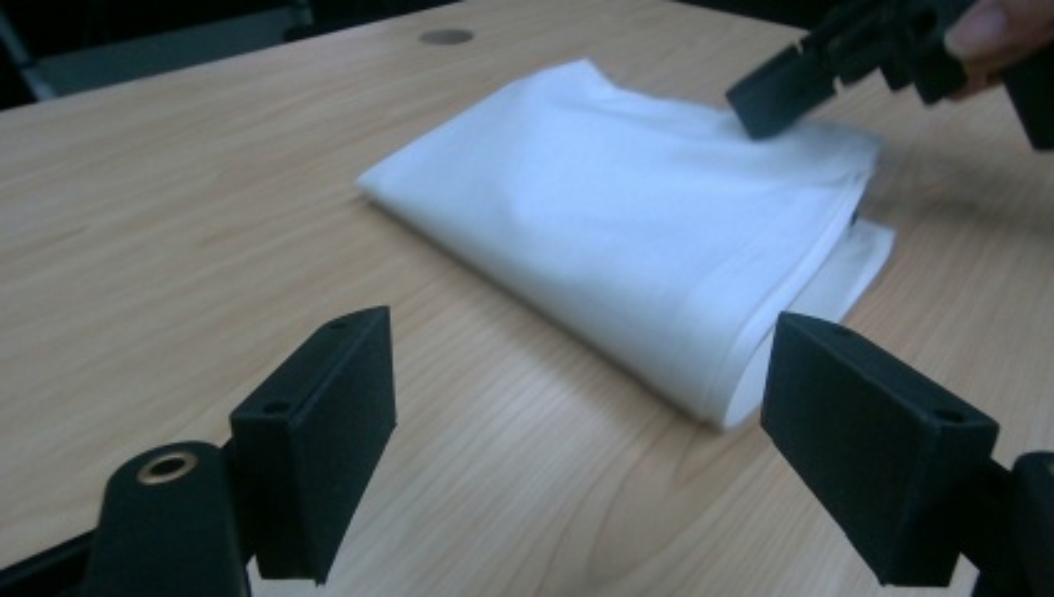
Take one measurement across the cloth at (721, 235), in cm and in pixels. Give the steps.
Real span ≈ 19.4 cm
Endpoints: (503, 90), (843, 316)
Span in pixels = √((843 - 503)² + (316 - 90)²) = 408 px
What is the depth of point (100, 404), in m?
0.182
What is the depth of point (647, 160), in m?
0.248
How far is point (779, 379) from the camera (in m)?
0.096
